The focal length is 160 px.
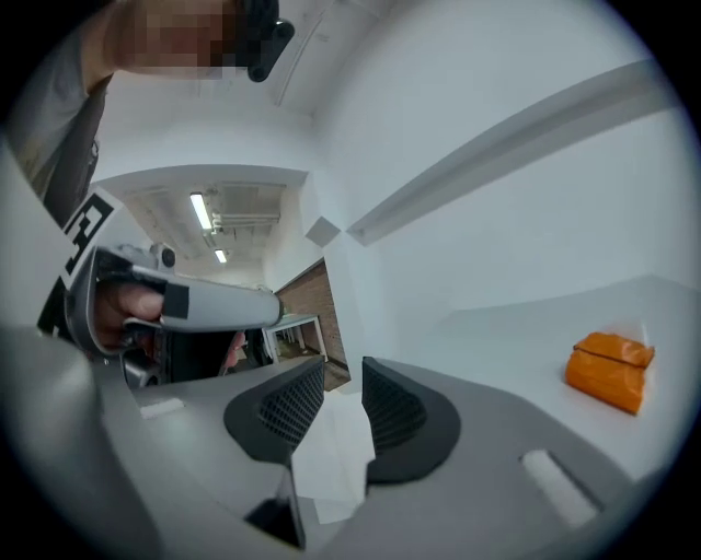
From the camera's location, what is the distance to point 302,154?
133.5 cm

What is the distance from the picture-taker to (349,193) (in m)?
1.182

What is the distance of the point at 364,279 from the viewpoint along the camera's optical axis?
4.254 ft

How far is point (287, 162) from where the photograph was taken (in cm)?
124.0

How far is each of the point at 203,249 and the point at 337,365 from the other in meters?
5.626

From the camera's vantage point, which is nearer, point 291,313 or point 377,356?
point 377,356

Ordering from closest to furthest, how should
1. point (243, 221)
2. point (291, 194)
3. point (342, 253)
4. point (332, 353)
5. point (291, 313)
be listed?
point (342, 253), point (332, 353), point (291, 194), point (243, 221), point (291, 313)

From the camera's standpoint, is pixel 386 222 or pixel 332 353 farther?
pixel 332 353

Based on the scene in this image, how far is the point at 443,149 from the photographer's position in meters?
0.582

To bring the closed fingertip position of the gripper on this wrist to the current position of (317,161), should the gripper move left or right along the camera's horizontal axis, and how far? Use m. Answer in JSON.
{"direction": "left", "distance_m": 0.291}

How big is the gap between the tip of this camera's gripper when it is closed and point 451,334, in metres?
0.973

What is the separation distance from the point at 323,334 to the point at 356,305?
53.90 inches

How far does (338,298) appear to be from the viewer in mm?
1466

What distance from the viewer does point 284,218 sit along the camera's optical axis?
2.899 metres

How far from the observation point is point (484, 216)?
2.062ft

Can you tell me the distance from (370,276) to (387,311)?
0.308m

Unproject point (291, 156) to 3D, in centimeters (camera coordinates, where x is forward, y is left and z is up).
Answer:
(127.0, 51.5, 108.4)

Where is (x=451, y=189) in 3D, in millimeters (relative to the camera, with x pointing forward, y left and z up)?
(731, -541, 456)

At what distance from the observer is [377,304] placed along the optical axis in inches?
51.27

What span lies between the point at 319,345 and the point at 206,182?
255.3cm

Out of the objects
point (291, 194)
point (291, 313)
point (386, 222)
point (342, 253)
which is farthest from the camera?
point (291, 313)

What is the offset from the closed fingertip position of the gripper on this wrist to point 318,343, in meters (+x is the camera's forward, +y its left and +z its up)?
(2.465, 0.493, -1.054)

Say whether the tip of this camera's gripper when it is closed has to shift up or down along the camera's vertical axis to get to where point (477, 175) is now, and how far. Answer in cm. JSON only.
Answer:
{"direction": "up", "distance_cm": 54.1}

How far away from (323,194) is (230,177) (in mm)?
829

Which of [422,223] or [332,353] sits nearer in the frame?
[422,223]

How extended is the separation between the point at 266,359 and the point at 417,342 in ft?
4.702

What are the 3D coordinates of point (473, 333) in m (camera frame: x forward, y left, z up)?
(0.714, -0.645, -0.294)
